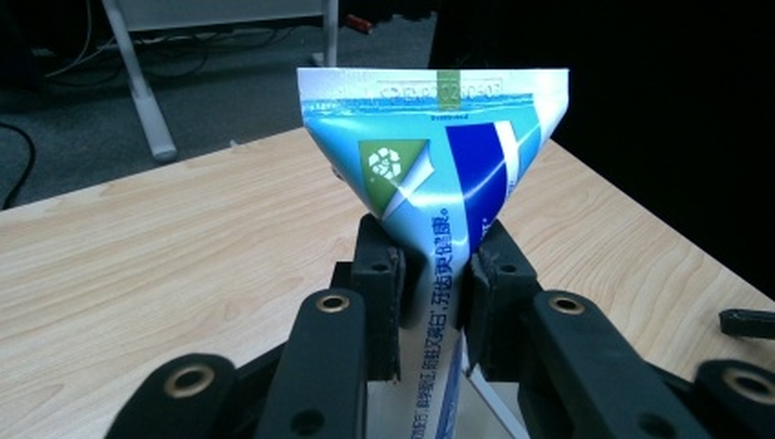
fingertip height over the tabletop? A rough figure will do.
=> I'd estimate 190 mm.
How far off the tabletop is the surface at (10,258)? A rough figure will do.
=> It's 0 mm up.
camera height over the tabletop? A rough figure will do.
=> The camera is at 279 mm.
